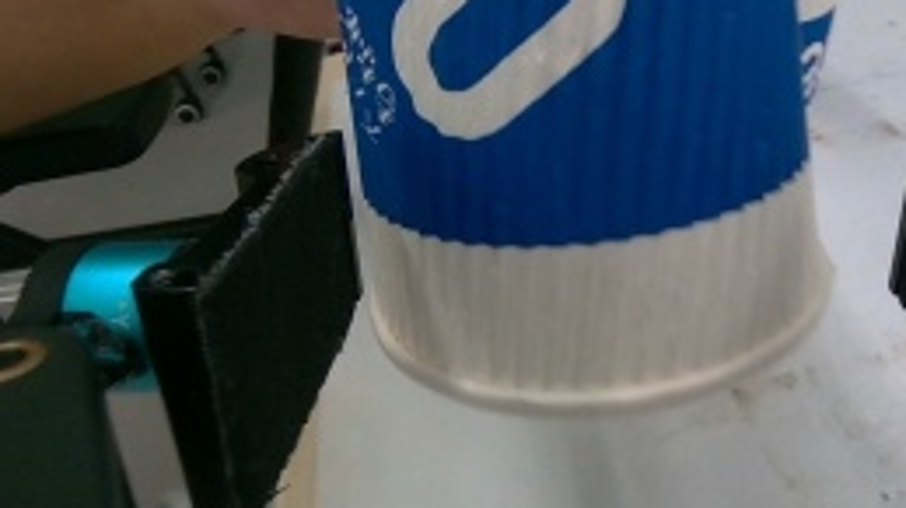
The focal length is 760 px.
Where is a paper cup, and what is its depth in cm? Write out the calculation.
Pixel: (596, 261)
Edges: (353, 117), (795, 72)
Span in the image = sqrt((795 - 353)^2 + (117 - 72)^2) = 444 px
Real span: about 5.9 cm
Depth = focal length * real span / span in the image = 760 * 5.9 / 444 = 10.1 cm
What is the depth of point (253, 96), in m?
2.13
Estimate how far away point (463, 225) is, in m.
0.10
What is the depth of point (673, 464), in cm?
23.6
